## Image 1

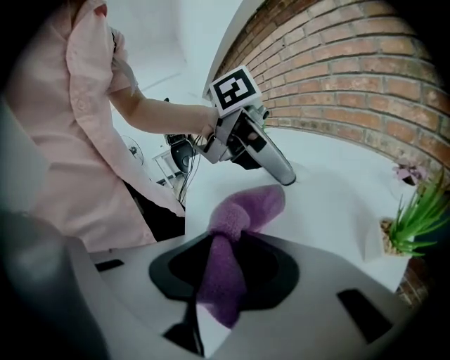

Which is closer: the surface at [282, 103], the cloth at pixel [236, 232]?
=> cloth at pixel [236, 232]
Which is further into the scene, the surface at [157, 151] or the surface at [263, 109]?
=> surface at [157, 151]
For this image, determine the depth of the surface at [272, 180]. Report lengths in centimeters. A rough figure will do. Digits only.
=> 24
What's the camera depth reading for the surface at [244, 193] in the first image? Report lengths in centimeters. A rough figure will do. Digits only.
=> 13
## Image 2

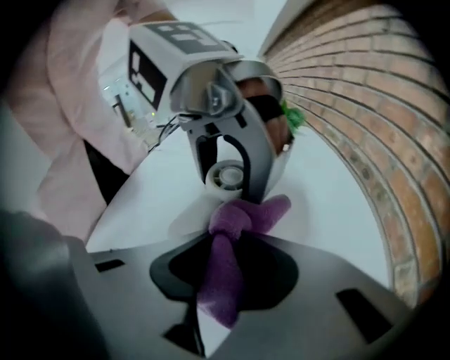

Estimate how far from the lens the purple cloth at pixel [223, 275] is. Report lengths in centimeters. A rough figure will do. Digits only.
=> 5
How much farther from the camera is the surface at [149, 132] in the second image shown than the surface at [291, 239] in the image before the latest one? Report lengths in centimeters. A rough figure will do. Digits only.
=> 215
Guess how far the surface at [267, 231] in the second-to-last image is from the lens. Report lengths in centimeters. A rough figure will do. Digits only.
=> 15
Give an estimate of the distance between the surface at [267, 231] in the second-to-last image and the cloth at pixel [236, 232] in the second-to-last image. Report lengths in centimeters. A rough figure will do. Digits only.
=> 9
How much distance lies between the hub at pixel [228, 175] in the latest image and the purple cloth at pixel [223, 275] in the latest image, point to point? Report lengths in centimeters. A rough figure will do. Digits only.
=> 12
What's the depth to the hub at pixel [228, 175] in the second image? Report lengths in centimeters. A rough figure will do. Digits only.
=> 15
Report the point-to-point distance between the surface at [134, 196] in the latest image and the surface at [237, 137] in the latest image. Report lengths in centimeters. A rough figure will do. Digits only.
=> 21
